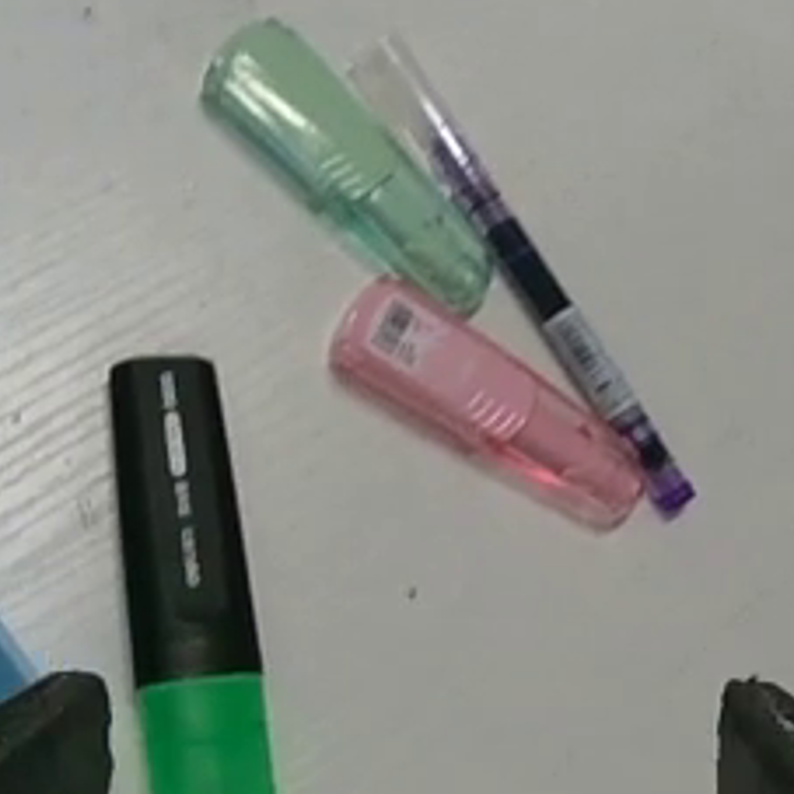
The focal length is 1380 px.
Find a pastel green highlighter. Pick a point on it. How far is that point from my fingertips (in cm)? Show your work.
Where the fingertips would meet: pixel (406, 707), depth ≈ 14.9 cm
Pastel green highlighter: pixel (267, 82), depth ≈ 32.6 cm
Forward = object depth - fingertip depth = 32.6 - 14.9 = 17.7 cm
Right of the fingertips ≈ -4.0 cm
Down from the fingertips ≈ -12.9 cm
Straight-line distance = sqrt(forward^2 + right^2 + down^2) = sqrt(17.7^2 + (-4.0)^2 + (-12.9)^2) = 22.3 cm
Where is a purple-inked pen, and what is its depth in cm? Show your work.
Location: (386, 75)
Opposite edges: (372, 53), (690, 500)
Size in the image = sqrt((690 - 372)^2 + (500 - 53)^2) = 549 px
Real size ≈ 14.1 cm
Depth = focal length * real size / size in the image = 1380 * 14.1 / 549 = 35.4 cm
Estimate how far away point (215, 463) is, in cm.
30.2
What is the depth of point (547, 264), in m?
0.350
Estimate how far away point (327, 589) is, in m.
0.319
